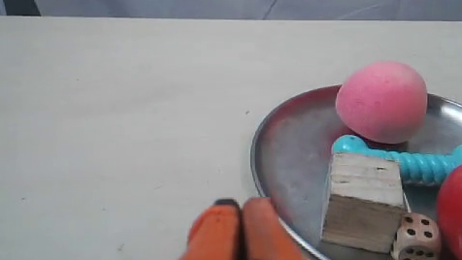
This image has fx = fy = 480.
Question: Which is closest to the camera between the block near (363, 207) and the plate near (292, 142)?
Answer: The block

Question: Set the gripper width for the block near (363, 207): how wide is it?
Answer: 5.2cm

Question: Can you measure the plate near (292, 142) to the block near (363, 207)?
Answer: 12.8cm

